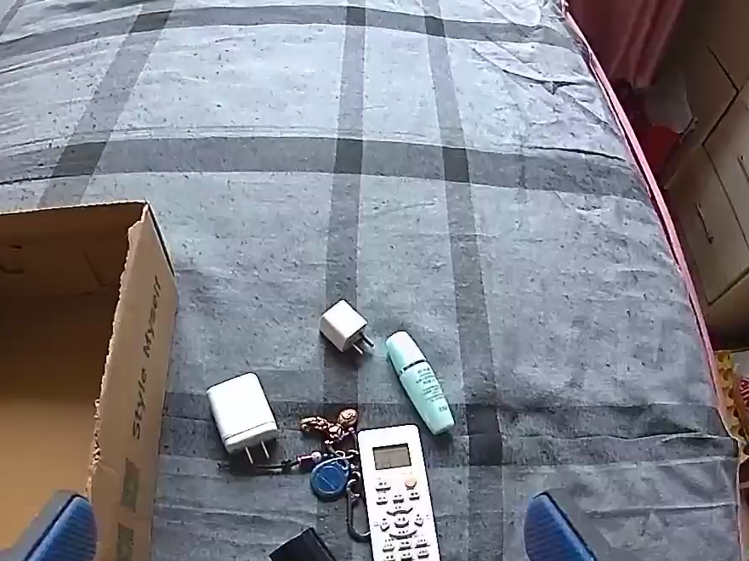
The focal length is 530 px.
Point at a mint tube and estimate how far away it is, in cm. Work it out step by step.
Pixel: (420, 381)
Edge pixels: (392, 333), (447, 433)
Size in pixels = sqrt((447 - 392)^2 + (433 - 333)^2) = 114 px
Real size ≈ 9.2 cm
Distance = focal length * real size / size in pixels = 530 * 9.2 / 114 = 42.8 cm
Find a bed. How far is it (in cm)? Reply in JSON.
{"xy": [409, 93], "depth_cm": 58.2}
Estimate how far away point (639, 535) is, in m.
0.345
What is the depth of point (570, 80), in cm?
59.4
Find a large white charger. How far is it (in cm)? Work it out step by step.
Pixel: (241, 412)
Edge pixels: (229, 379), (259, 461)
Size in pixels = sqrt((259 - 229)^2 + (461 - 379)^2) = 87 px
Real size ≈ 6.8 cm
Distance = focal length * real size / size in pixels = 530 * 6.8 / 87 = 41.4 cm
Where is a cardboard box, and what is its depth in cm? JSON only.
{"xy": [142, 382], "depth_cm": 35.6}
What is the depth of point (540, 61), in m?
0.612
